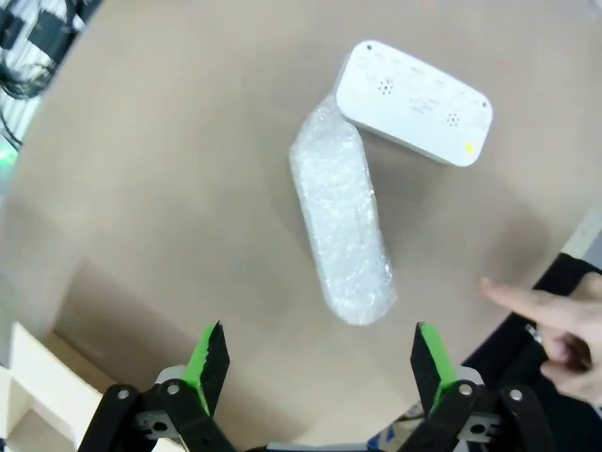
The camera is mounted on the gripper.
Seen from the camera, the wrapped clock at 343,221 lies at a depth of 9.8in.
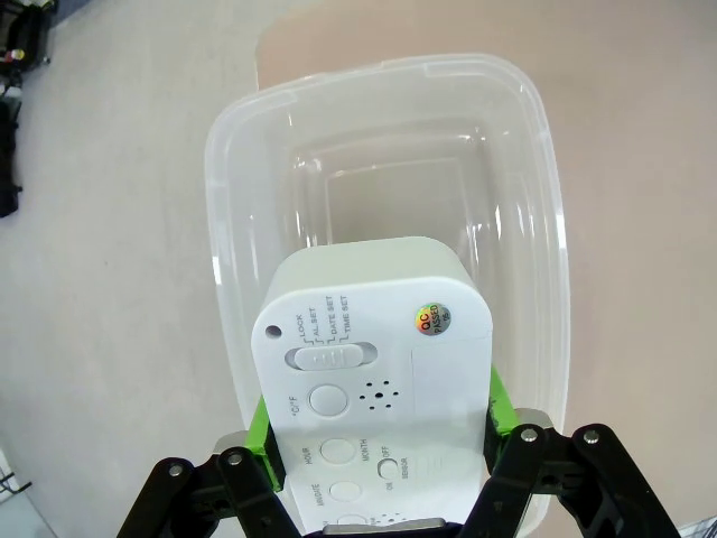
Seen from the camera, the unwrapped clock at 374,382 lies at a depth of 4.6in.
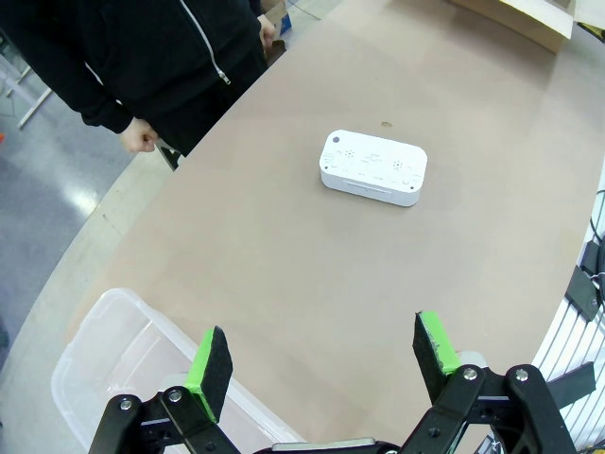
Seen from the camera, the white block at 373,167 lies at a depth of 16.7in.
